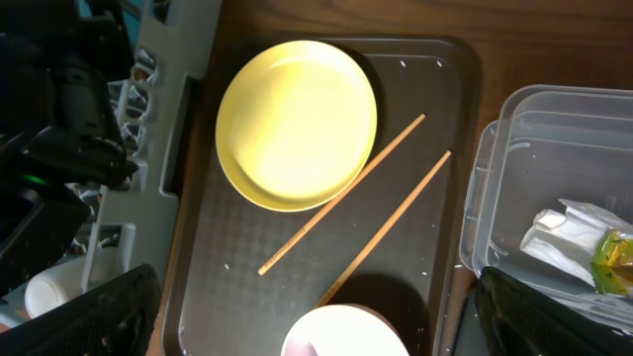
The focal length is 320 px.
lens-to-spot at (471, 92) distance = 30.3 cm.
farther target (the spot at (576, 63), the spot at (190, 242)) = The spot at (190, 242).
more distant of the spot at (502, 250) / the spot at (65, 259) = The spot at (65, 259).
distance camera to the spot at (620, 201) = 25.3 cm.
